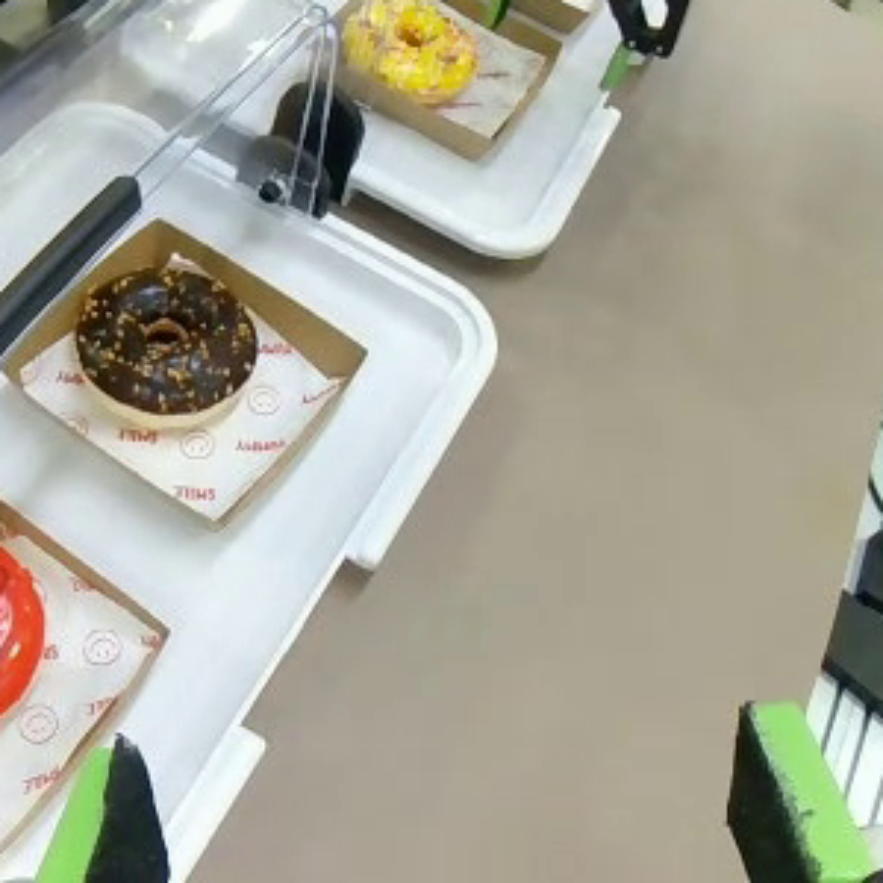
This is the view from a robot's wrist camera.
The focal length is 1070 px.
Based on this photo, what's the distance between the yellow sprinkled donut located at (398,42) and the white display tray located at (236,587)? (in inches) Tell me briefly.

Around 15.4 in, point to point.

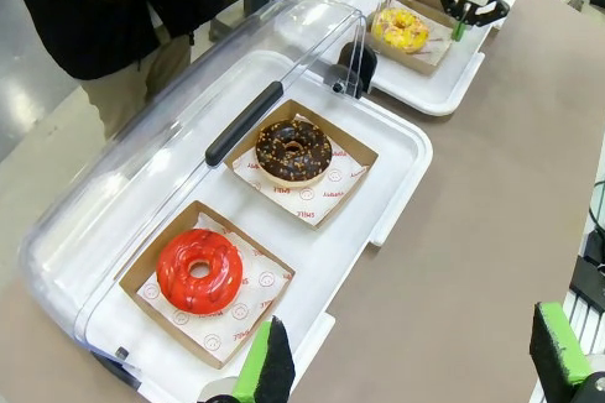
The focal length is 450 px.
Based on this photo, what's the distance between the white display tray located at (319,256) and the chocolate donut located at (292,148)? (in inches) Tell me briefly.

Around 5.2 in, point to point.

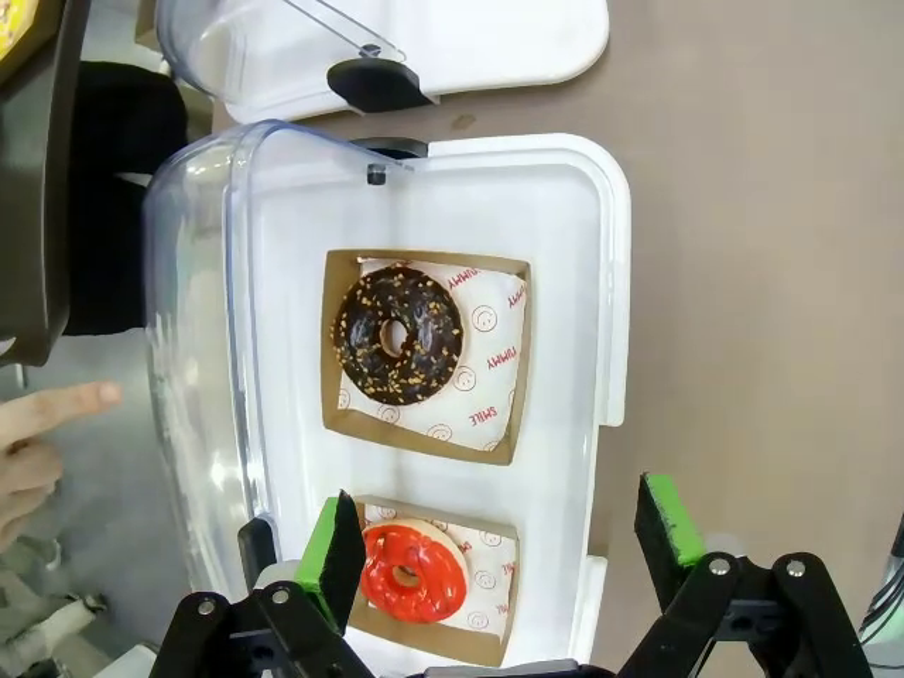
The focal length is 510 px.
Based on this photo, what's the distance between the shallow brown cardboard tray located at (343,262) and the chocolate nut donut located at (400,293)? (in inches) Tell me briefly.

Around 2.0 in, point to point.

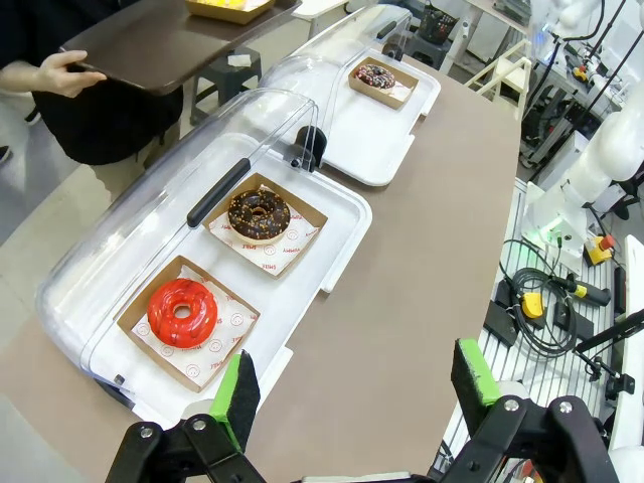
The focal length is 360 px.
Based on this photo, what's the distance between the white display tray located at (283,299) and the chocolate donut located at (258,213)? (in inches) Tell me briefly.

Around 5.1 in, point to point.

